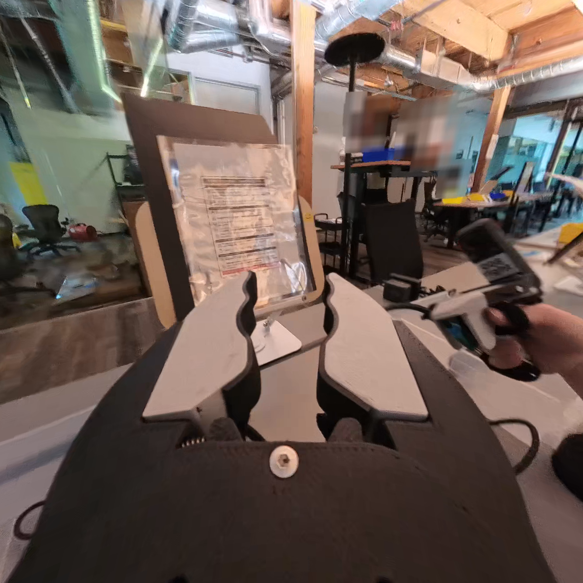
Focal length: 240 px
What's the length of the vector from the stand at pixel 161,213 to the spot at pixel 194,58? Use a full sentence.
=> The straight-line distance between the stand at pixel 161,213 and the spot at pixel 194,58 is 403.0 cm.
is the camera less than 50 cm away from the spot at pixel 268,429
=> yes
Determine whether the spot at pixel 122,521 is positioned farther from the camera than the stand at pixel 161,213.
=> no
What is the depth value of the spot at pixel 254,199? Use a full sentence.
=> The spot at pixel 254,199 is at a depth of 47.1 cm.
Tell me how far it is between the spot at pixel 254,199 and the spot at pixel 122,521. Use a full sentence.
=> In the real scene, the spot at pixel 254,199 and the spot at pixel 122,521 are separated by 48.2 cm, point to point.
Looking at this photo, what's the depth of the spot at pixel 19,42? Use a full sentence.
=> Looking through the camera, the spot at pixel 19,42 is about 354.1 cm away.
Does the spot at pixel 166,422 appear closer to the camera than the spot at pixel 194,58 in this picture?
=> yes
